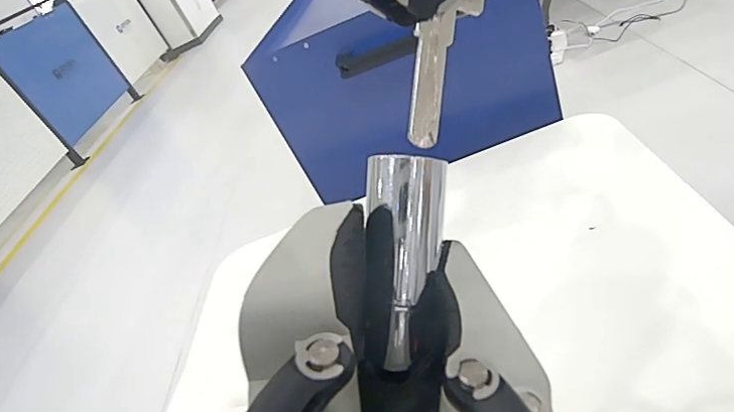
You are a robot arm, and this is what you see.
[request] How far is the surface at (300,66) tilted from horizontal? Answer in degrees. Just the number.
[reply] 86
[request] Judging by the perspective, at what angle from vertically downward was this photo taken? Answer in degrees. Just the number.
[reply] 61
